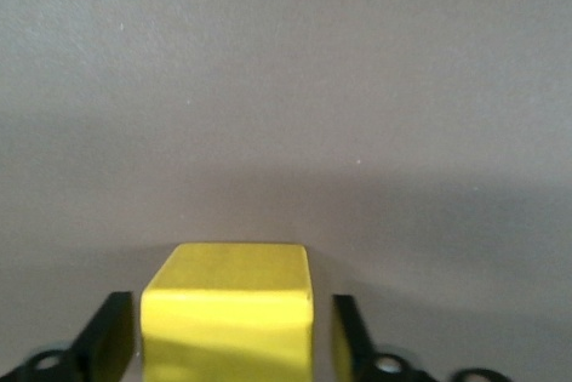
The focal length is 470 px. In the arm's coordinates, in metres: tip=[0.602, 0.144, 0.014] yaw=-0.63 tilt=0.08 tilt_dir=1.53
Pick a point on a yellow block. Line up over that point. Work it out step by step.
Yellow block: at (227, 307)
Going straight down, the gripper lands at: (235, 317)
Error right in the image ≈ 0.001 m
Error up in the image ≈ 0.016 m
Image right, in the arm's axes = (cos(yaw), sin(yaw)) = (cos(-0.63), sin(-0.63)) = (0.808, -0.589)
Image up, in the arm's axes = (-sin(yaw), cos(yaw)) = (0.589, 0.808)
Move = error right · image right + error up · image up = 0.001 · (0.808, -0.589) + 0.016 · (0.589, 0.808) = (0.010, 0.012) m
Goal = tip + move = (0.602, 0.144) + (0.010, 0.012) = (0.612, 0.156) m
Length of the move = √(0.010² + 0.012²) = 0.016 m
Lined up before moving (within 0.02 m)? 0.016 < 0.02, so yes
